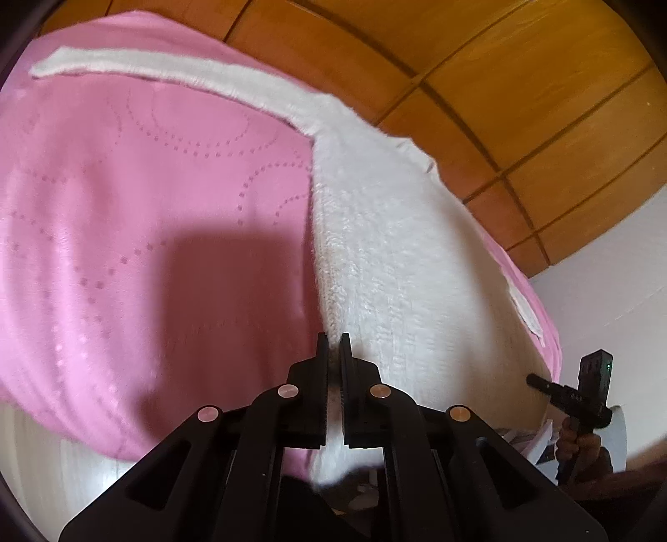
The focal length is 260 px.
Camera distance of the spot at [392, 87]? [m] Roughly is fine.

0.44 m

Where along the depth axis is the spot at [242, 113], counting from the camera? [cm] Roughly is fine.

19 cm

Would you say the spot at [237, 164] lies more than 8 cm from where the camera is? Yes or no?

yes

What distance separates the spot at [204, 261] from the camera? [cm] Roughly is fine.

11 cm

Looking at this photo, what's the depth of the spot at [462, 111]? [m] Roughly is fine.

0.47 m

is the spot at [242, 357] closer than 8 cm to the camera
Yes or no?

no

